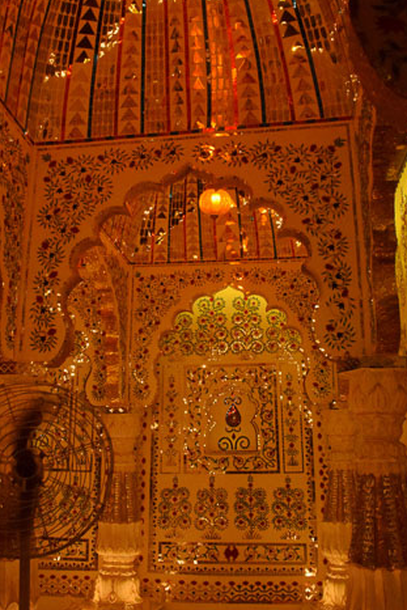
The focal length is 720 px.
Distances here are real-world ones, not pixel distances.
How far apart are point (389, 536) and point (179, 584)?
16.8 ft

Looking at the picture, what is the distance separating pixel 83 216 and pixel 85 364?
4.55 m

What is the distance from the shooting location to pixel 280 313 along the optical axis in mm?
8998

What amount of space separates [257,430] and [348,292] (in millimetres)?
4639

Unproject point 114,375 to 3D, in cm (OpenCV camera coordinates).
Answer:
(-93, 73, 746)

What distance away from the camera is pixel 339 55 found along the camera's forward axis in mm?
4483

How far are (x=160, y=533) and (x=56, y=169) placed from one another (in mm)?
5234

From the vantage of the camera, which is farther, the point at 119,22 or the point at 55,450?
the point at 119,22

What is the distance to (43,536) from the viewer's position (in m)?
3.20

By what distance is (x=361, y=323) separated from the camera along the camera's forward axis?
4.34 m

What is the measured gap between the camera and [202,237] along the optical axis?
8473 mm

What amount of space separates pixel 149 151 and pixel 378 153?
1.65 metres

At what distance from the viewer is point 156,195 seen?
7624 millimetres

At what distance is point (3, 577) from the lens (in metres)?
4.15

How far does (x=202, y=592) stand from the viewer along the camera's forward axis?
328 inches

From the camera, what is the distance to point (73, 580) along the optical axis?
8.59 meters

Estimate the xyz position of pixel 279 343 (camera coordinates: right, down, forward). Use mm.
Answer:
(939, 475, 8939)

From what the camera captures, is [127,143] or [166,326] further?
[166,326]

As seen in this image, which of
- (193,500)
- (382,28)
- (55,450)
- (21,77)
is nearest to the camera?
(382,28)

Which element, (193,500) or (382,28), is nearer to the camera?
(382,28)

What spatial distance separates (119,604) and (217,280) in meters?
3.61

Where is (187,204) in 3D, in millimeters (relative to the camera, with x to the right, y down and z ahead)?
(-178, -1137, 8074)

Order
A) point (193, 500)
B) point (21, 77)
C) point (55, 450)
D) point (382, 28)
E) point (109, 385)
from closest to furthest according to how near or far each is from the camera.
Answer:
1. point (382, 28)
2. point (55, 450)
3. point (21, 77)
4. point (109, 385)
5. point (193, 500)
